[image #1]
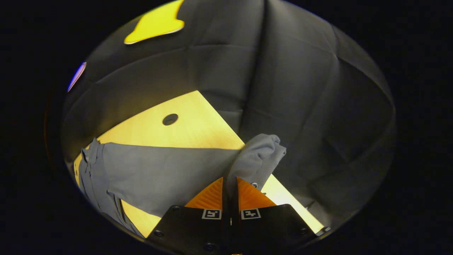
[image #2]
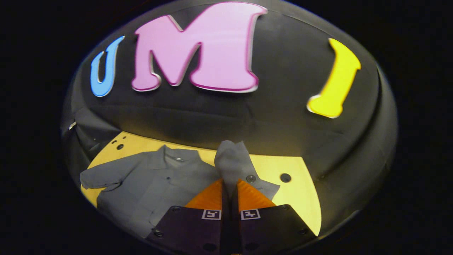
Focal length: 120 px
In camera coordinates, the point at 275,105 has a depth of 299 millimeters.
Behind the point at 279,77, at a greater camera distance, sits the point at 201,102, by 83 millimeters.
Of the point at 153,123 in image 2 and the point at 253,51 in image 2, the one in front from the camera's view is the point at 253,51 in image 2.
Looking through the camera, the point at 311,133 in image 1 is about 400 millimeters away.
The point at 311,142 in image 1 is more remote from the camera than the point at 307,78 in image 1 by 119 millimeters.
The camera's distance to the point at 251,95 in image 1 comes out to 446 millimeters.
